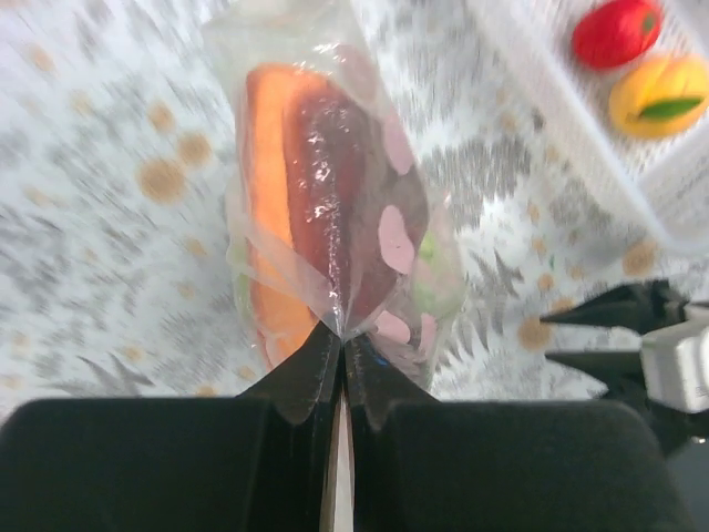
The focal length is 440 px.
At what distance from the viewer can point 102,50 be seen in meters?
0.370

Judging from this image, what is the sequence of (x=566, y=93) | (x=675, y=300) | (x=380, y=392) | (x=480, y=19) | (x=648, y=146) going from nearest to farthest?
(x=380, y=392), (x=675, y=300), (x=566, y=93), (x=480, y=19), (x=648, y=146)

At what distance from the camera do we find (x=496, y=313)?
465 mm

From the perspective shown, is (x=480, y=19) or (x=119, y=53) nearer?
(x=119, y=53)

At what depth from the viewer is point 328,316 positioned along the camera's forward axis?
13.6 cm

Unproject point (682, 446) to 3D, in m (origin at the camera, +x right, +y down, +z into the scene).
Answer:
(0.417, 0.218, 0.532)

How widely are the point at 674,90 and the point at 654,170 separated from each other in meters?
0.121

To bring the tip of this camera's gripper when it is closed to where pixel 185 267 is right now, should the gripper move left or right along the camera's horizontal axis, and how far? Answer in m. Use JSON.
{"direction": "left", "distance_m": 0.148}

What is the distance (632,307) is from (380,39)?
316 millimetres

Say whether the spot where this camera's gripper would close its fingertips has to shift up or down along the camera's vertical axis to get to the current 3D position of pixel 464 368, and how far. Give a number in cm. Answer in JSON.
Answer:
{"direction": "down", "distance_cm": 8.8}

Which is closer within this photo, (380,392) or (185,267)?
(380,392)

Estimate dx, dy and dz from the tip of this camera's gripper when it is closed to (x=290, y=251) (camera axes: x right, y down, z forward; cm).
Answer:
(-1.8, -2.5, 0.3)

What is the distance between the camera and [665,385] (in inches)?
9.54

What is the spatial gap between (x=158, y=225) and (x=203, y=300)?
80mm

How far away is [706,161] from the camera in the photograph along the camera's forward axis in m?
0.483

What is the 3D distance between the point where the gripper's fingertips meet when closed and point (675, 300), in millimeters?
283

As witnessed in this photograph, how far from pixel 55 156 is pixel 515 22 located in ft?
1.398

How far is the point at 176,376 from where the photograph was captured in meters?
0.417

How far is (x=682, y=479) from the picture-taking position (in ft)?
1.767

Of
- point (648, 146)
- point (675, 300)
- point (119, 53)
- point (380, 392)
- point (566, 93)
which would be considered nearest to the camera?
point (380, 392)

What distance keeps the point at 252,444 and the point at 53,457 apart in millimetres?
14

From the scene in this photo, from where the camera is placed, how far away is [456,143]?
433mm

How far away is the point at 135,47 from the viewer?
0.374 metres

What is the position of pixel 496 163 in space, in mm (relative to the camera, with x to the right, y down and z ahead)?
(155, -109, 443)

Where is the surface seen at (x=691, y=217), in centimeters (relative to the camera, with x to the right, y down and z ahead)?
(39.5, -6.0, 49.0)

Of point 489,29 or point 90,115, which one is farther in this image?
point 489,29

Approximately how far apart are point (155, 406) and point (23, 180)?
440 millimetres
